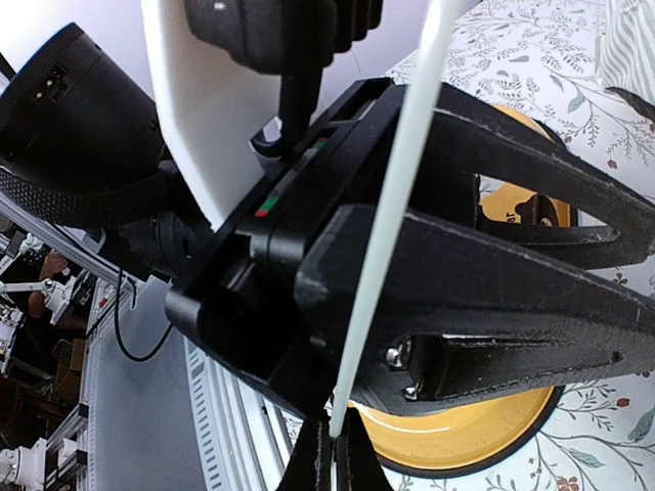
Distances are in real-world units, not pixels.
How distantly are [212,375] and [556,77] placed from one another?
569 millimetres

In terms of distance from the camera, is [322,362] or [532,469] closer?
[322,362]

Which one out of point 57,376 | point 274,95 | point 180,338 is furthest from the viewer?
point 57,376

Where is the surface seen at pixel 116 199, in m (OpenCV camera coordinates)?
(-0.070, -0.014, 0.100)

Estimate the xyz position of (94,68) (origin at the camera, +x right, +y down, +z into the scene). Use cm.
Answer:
(-7.6, -5.7, 8.5)

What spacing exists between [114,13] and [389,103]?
587 mm

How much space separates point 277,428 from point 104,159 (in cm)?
30.2

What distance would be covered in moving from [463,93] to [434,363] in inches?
2.88

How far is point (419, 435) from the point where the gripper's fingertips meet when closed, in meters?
0.17

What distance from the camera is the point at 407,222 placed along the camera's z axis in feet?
0.20

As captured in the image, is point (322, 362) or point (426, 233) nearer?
point (426, 233)

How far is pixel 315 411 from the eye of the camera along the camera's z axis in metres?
0.08

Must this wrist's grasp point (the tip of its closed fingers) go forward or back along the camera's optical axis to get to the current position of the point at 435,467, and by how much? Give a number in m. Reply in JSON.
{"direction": "forward", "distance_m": 0.119}

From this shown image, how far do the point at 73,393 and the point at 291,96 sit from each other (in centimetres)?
322.4

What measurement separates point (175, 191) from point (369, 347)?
0.09 meters

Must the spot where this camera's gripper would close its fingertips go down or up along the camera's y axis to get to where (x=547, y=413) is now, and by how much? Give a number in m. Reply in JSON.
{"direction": "down", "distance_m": 0.065}

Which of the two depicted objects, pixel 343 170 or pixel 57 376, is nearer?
pixel 343 170

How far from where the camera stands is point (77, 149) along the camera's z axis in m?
0.09

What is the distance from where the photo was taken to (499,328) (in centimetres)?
5.2

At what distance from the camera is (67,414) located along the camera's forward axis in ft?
7.11

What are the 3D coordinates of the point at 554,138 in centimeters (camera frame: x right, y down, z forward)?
(22.6, -10.5, 28.9)

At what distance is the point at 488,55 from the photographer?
428 mm

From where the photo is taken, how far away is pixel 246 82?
0.07 m

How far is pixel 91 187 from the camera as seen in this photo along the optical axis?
0.309 feet

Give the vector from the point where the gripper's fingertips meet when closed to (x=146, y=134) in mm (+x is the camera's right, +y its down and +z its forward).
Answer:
(-64, -89, 11)

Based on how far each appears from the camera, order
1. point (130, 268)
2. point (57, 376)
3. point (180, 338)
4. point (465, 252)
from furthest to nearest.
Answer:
point (57, 376) > point (180, 338) > point (130, 268) > point (465, 252)

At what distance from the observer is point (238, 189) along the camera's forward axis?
0.258 ft
